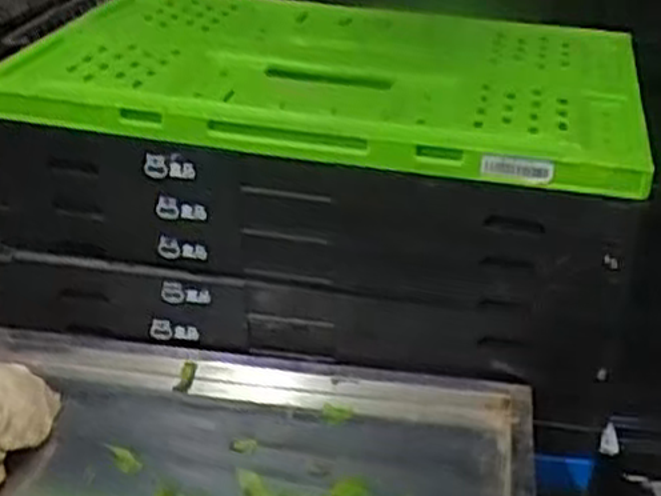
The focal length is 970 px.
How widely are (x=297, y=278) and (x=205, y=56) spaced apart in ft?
0.759

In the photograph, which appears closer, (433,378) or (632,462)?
(433,378)

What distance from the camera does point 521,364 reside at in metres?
0.871

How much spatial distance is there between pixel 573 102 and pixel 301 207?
11.18 inches

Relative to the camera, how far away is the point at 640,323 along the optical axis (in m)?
1.440

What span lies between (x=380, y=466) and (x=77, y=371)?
299 millimetres

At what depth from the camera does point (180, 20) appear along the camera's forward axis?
3.298 feet

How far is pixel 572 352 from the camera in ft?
2.833

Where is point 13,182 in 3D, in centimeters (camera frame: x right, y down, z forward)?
(-27.7, -5.8, 85.2)

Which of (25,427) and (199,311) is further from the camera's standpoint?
(199,311)

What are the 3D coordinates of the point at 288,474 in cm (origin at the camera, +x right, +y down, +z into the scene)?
(-4.2, 22.9, 98.5)

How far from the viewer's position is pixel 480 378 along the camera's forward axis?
882 millimetres

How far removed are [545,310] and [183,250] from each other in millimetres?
321

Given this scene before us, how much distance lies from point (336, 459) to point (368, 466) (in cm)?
3.2

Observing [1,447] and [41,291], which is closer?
[1,447]

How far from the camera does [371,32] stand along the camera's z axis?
3.353 feet

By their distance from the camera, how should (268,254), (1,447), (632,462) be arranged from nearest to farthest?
(1,447) → (268,254) → (632,462)

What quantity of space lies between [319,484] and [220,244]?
283 millimetres

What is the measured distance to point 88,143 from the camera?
82.4cm

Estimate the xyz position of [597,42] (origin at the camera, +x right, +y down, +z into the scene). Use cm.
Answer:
(29.1, -22.5, 104.9)

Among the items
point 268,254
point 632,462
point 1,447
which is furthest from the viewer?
point 632,462

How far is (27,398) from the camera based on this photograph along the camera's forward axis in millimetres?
815

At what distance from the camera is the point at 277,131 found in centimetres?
81.0
